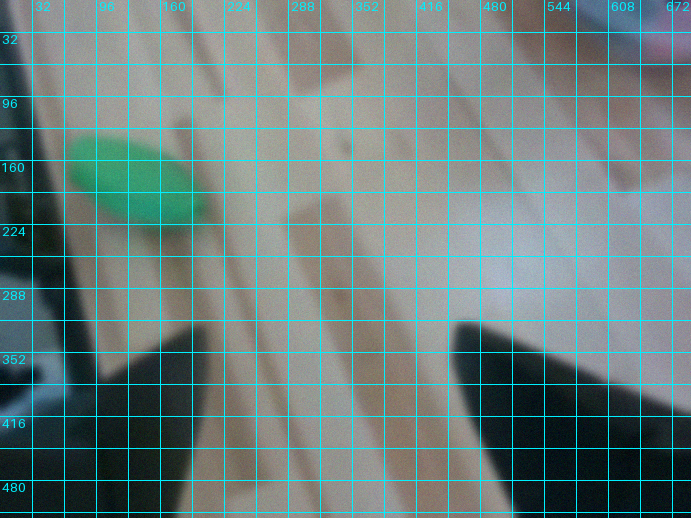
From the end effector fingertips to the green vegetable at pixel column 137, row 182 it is 20.5 cm.
